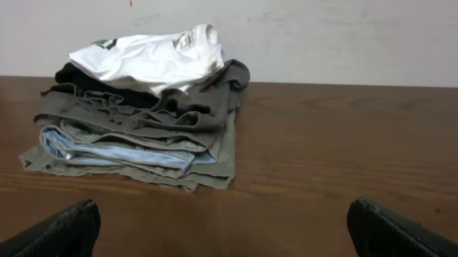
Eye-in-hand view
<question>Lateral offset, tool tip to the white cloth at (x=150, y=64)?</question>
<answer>left by 10.6 centimetres</answer>
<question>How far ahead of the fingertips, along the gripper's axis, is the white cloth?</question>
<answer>29.6 centimetres</answer>
